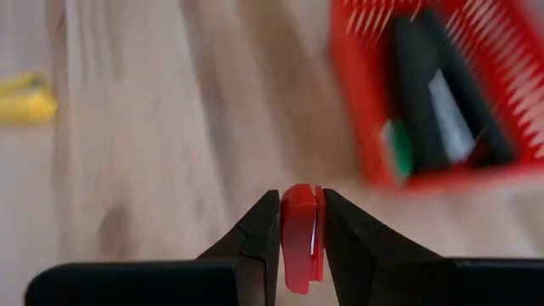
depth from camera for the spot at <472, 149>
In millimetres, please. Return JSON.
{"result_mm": 155}
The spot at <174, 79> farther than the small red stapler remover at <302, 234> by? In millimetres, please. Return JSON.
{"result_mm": 98}
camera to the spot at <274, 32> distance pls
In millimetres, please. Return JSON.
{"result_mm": 207}
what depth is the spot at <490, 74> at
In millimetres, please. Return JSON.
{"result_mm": 174}
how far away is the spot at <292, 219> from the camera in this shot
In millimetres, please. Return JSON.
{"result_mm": 89}
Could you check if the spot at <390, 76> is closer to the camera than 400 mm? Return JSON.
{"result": true}
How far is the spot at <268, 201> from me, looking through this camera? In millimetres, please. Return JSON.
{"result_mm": 94}
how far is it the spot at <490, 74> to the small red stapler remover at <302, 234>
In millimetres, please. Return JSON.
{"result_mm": 170}
